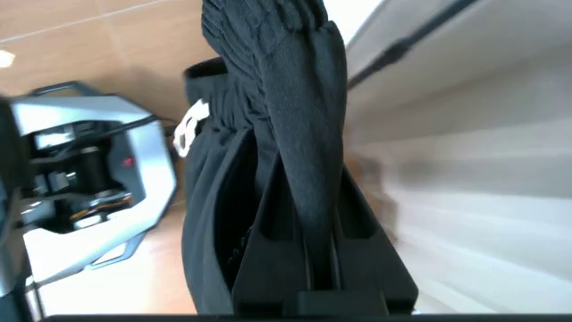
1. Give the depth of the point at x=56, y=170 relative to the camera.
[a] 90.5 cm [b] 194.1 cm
a
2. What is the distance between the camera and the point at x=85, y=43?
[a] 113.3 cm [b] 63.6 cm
a
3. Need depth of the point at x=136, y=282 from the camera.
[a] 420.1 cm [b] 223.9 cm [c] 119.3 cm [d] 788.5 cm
c
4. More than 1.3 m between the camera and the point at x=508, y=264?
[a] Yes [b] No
b
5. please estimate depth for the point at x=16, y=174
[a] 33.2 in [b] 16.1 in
b
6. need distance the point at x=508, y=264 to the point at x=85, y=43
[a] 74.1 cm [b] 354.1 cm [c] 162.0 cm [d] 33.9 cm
c
